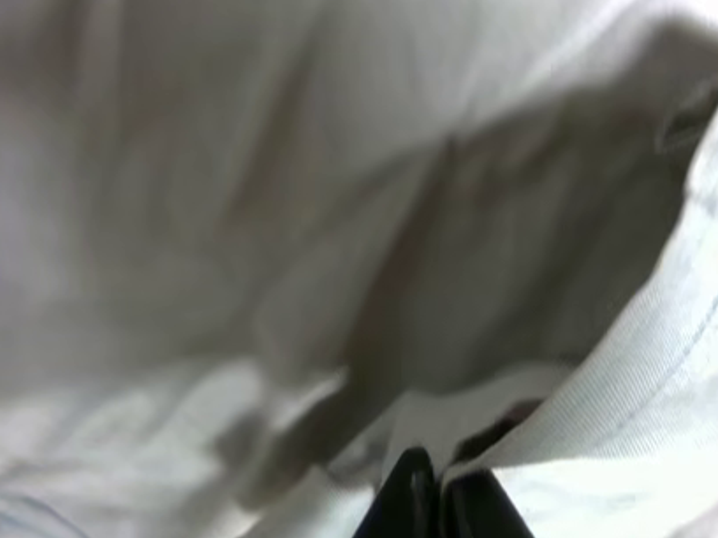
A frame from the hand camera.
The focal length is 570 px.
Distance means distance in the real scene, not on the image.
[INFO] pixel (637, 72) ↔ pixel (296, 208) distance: 7.5 centimetres
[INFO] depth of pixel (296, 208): 12.4 centimetres
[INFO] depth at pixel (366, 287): 12.7 centimetres
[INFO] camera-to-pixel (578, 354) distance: 12.2 centimetres
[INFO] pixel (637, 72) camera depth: 10.8 centimetres
